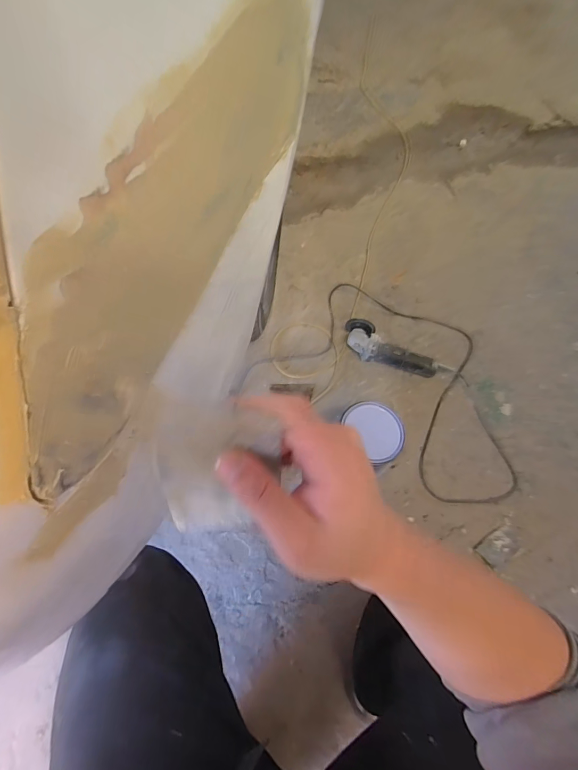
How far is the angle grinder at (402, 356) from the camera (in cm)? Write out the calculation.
Edges: (351, 318), (449, 373)
Actual span ≈ 34.0 cm
Span in pixels = sqrt((449 - 351)^2 + (373 - 318)^2) = 112 px
Focal length ≈ 370 px
Depth = focal length * actual span / span in pixels = 370 * 34.0 / 112 = 112.3 cm
